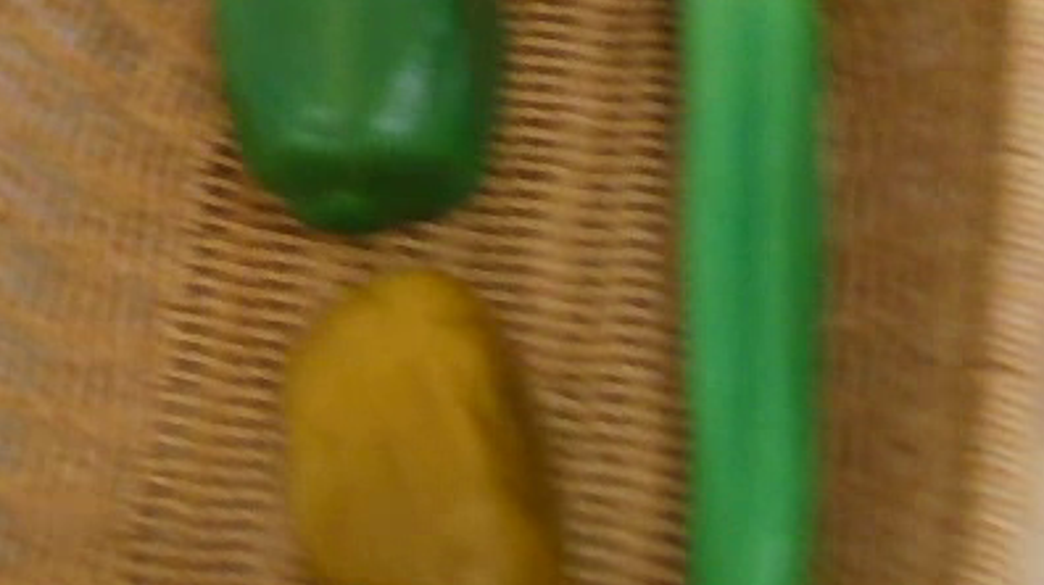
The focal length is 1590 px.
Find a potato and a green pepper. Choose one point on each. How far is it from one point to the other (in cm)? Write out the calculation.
Potato: pixel (417, 465), depth ≈ 33.3 cm
Green pepper: pixel (351, 30), depth ≈ 34.3 cm
Difference across the image ≈ 9.5 cm
Depth difference = 34.3 - 33.3 = 1.0 cm
Total distance = √(difference across the image² + depth difference²) = √(9.5² + 1.0²) = 9.6 cm
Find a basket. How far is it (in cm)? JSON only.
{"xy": [27, 520], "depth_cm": 37.1}
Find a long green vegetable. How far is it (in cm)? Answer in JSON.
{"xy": [752, 335], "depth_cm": 34.6}
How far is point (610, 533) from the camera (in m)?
0.37
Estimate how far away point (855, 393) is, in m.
0.34
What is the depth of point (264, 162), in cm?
34.8
